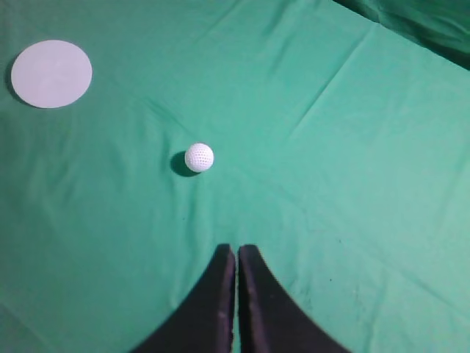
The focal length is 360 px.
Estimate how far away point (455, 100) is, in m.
0.57
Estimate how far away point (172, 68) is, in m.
0.60
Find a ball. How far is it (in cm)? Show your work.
Location: (200, 154)
Edge pixels: (189, 147), (209, 168)
Span in pixels = sqrt((209 - 189)**2 + (168 - 147)**2) = 29 px
Actual span ~ 3.9 cm
Distance from the camera = focal length * actual span / span in pixels = 360 * 3.9 / 29 = 48.4 cm
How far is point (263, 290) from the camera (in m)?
0.09
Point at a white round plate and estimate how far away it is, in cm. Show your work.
Location: (53, 71)
Edge pixels: (11, 73), (92, 73)
Span in pixels = 92 - 11 = 81 px
Actual span ~ 12.5 cm
Distance from the camera = focal length * actual span / span in pixels = 360 * 12.5 / 81 = 55.6 cm
